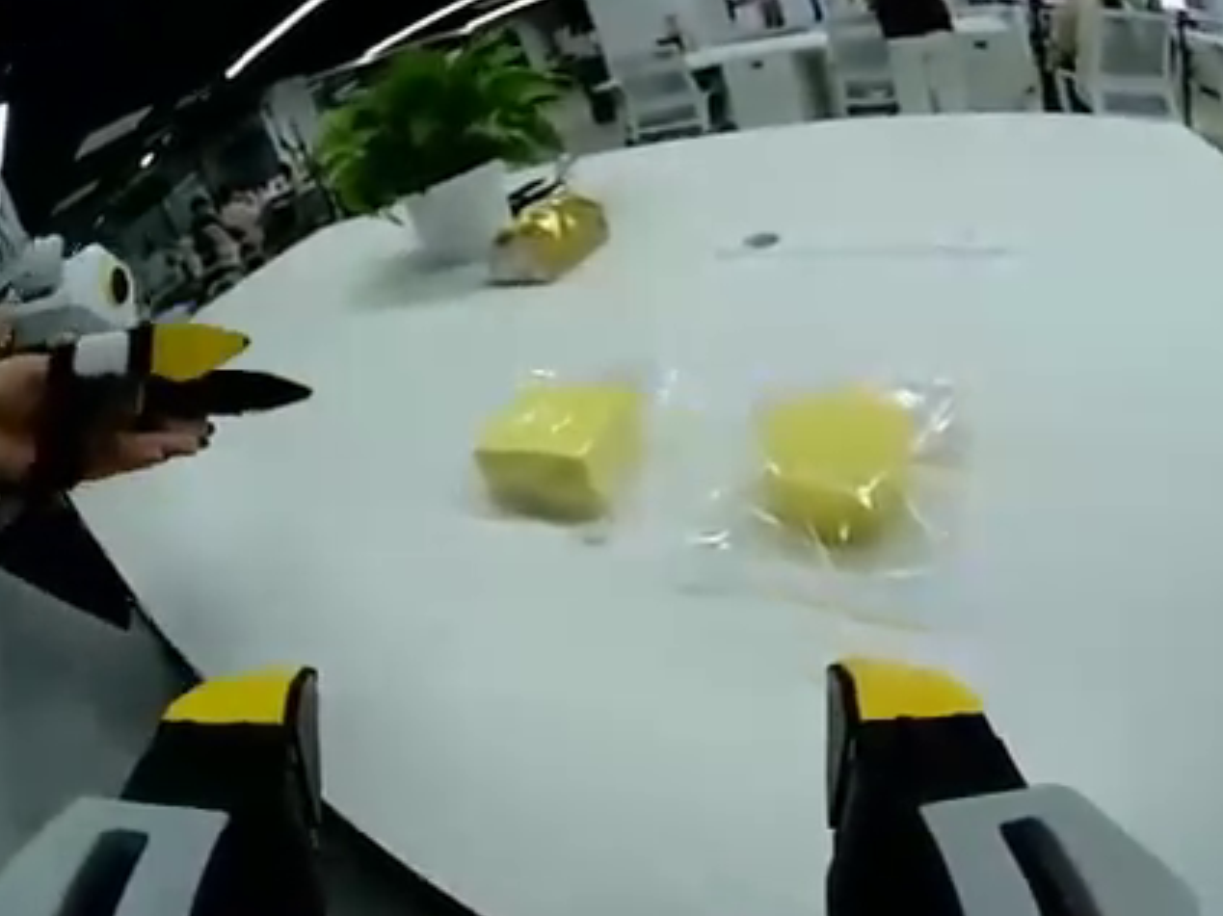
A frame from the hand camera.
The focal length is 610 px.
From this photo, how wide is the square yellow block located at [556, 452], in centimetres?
Looks like 10.0 centimetres.
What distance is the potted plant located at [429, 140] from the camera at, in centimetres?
72.8 centimetres.
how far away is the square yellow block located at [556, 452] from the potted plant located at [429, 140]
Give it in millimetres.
They're about 564 millimetres apart.
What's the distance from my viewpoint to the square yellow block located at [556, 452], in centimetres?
About 34.3 centimetres.
